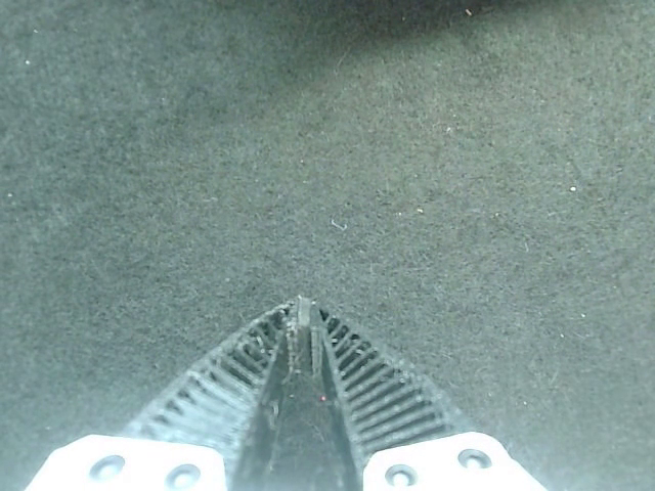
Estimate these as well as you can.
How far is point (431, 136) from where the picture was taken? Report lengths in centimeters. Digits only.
14.9
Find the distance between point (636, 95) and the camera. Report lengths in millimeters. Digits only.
146
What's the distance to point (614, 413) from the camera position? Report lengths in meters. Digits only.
0.139
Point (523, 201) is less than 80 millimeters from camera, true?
No.
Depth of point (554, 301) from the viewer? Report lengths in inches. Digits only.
5.6
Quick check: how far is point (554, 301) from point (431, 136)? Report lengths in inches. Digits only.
2.5
